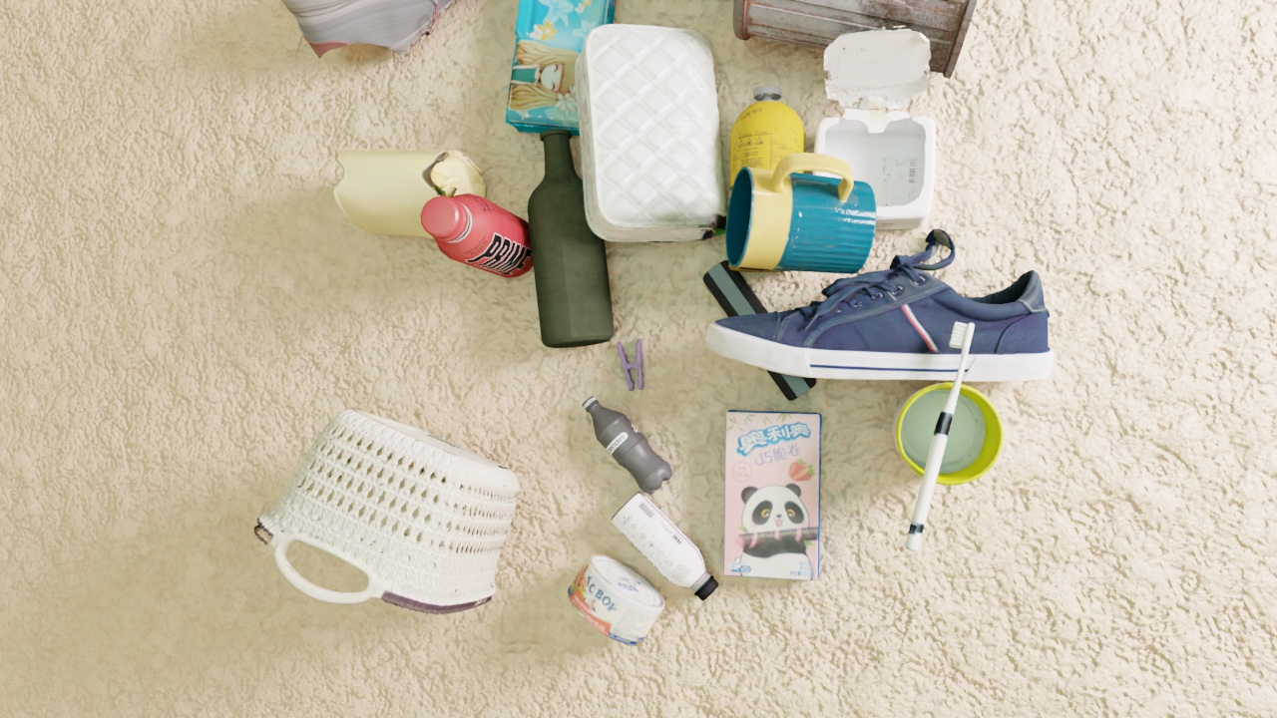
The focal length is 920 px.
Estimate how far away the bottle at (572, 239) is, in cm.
88.1
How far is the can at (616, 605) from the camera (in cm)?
85.2
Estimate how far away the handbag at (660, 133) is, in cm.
85.4
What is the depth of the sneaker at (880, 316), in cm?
79.3
